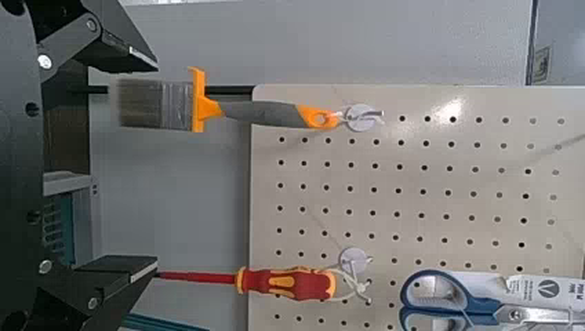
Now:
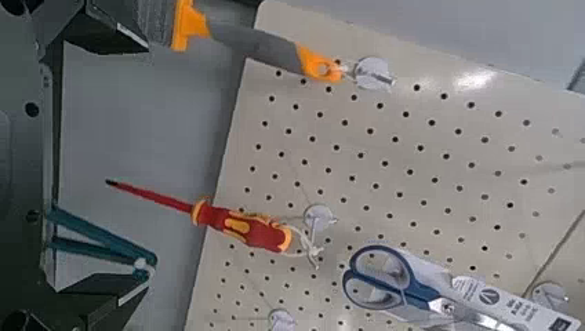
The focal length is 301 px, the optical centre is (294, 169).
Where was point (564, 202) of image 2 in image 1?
[573, 179]
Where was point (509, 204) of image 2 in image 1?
[525, 195]
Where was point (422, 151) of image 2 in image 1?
[427, 169]
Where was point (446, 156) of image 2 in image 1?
[449, 168]
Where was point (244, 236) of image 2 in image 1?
[291, 290]
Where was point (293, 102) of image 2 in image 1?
[300, 160]
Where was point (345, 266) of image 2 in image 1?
[396, 304]
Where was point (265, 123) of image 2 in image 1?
[280, 185]
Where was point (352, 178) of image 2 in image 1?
[373, 213]
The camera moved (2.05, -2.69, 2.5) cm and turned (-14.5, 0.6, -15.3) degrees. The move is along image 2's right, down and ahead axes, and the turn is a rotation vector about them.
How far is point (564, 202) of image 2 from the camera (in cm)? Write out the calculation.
Same point in image 1: (573, 179)
Lens distortion: small
Corrected for the turn = (573, 179) rotated by (14.5, -0.6, 15.3) degrees = (563, 176)
Disparity in y = 176 − 202 = -26 px
Pixels from centre = 176 − 169 = 7 px
Depth = (focal length × move down − pixels from centre × move ahead) / disparity = (301 × (-2.69) − 7 × 2.5) / (-26) = (-809.69 − 17.5) / (-26) = -827.19 / (-26) = 31.8 cm
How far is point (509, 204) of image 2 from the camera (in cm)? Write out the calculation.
Same point in image 1: (525, 195)
Lens distortion: small
Corrected for the turn = (525, 195) rotated by (14.5, -0.6, 15.3) degrees = (512, 178)
Disparity in y = 178 − 204 = -26 px
Pixels from centre = 178 − 169 = 9 px
Depth = (focal length × move down − pixels from centre × move ahead) / disparity = (301 × (-2.69) − 9 × 2.5) / (-26) = (-809.69 − 22.5) / (-26) = -832.19 / (-26) = 32.0 cm
